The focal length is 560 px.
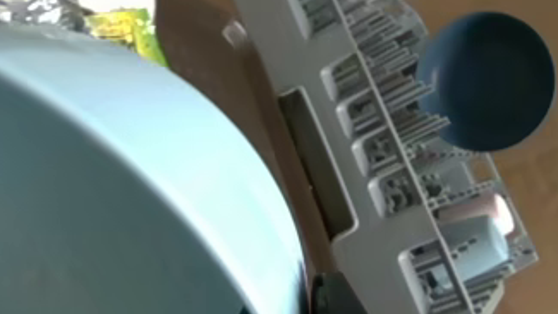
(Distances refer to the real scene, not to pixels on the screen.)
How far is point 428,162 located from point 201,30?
1.605 feet

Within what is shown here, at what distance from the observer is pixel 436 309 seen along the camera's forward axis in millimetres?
499

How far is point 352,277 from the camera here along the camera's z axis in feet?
1.723

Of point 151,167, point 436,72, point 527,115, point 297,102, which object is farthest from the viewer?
point 436,72

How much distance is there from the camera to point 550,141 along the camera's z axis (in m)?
1.009

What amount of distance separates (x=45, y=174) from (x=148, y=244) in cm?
2.6

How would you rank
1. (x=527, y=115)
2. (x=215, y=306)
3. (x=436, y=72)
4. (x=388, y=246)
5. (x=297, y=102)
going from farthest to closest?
(x=436, y=72)
(x=527, y=115)
(x=297, y=102)
(x=388, y=246)
(x=215, y=306)

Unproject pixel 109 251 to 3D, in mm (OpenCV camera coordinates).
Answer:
(-36, 20, 122)

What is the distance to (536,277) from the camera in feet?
3.369

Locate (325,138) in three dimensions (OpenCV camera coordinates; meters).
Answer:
(0.045, -0.019, 0.540)

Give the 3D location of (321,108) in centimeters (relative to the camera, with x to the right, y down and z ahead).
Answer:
(4.2, -4.8, 54.2)

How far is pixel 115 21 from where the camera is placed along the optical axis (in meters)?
0.379

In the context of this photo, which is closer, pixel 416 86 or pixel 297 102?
pixel 297 102

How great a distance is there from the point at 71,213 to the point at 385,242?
42.1cm

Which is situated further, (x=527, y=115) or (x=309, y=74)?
(x=527, y=115)

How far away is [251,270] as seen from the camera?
0.240 feet

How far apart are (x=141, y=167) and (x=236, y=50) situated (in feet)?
1.567

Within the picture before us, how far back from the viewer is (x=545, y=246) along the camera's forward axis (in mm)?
1018

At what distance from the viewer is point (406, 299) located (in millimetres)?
503

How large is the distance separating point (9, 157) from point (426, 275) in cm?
44.5

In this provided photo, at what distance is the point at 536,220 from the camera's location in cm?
102.4

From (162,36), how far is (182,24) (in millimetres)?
40

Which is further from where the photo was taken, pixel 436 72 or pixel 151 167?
pixel 436 72
